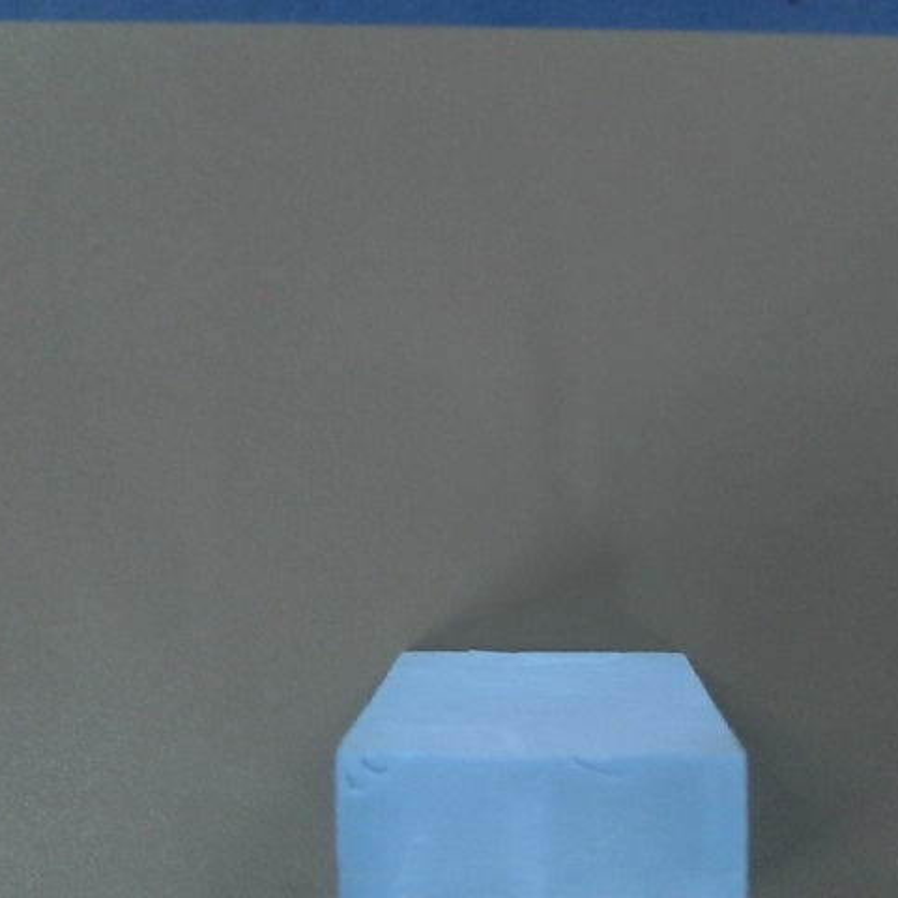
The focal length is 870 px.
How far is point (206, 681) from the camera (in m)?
0.196
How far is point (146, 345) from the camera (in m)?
0.195
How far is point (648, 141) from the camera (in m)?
0.187
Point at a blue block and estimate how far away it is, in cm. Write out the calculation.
Position in the image: (502, 775)
Edge pixels: (335, 774), (745, 774)
Size in the image = 745 - 335 = 410 px
Real size ≈ 5.9 cm
Distance = focal length · real size / size in the image = 870 · 5.9 / 410 = 12.5 cm
